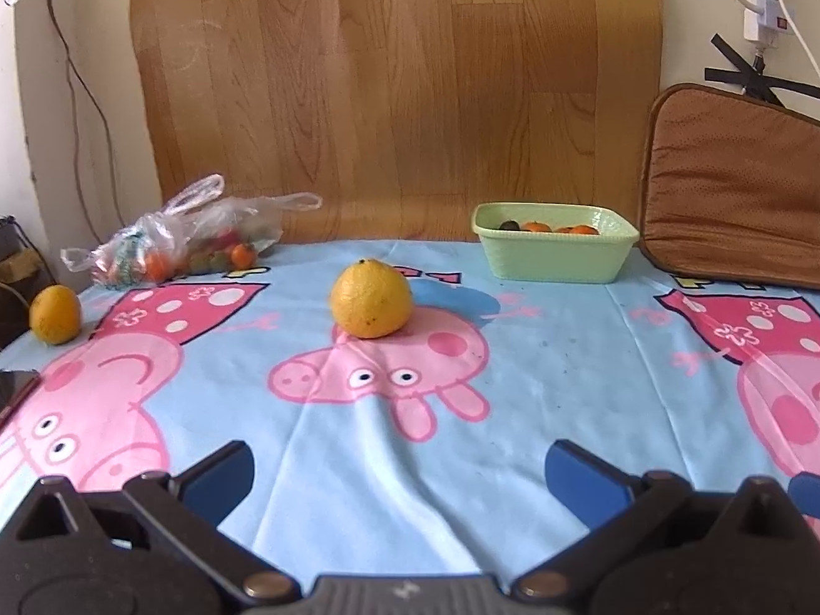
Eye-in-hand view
How far should the jaws open to grab the yellow fruit at column 371, row 297?
Options: 10 cm | 6 cm
6 cm
Work out how far the smaller orange at column 243, row 255 is from the camera's viewpoint.
Options: 186 cm | 29 cm | 100 cm | 54 cm
54 cm
what is distance of the brown cushion at column 743, row 187 to the camera
Options: 81 cm | 30 cm | 49 cm
49 cm
